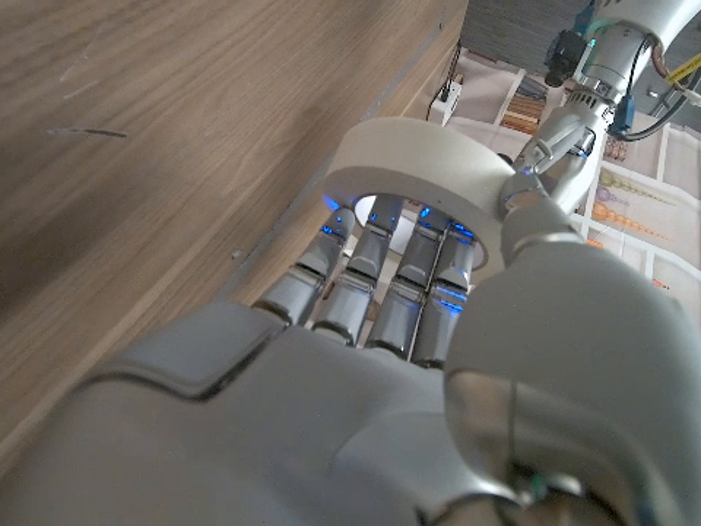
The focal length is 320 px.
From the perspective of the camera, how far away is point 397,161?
0.417 feet

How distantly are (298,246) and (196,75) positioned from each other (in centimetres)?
27.1

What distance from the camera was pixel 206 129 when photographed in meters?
0.266

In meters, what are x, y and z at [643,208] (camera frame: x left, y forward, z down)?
(-0.760, 0.744, -0.133)

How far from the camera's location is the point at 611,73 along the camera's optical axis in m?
0.278

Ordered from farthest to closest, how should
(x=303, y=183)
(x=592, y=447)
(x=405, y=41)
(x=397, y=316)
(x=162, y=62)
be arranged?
(x=405, y=41)
(x=303, y=183)
(x=162, y=62)
(x=397, y=316)
(x=592, y=447)

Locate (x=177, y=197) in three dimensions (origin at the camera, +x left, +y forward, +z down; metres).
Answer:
(0.127, 0.269, -0.045)

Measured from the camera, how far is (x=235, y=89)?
0.901 ft

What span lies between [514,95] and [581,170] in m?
0.842

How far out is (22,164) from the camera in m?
0.183

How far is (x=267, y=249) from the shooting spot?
0.420 m

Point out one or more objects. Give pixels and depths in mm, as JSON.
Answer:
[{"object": "roll", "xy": [428, 176], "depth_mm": 122}]

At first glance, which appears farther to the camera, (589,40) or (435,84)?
(435,84)

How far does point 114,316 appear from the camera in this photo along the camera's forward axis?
26.5 cm

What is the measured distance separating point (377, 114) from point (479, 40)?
1765 millimetres

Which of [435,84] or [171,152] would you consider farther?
[435,84]

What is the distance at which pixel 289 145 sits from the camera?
0.371m

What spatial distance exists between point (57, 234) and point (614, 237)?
94.4 cm
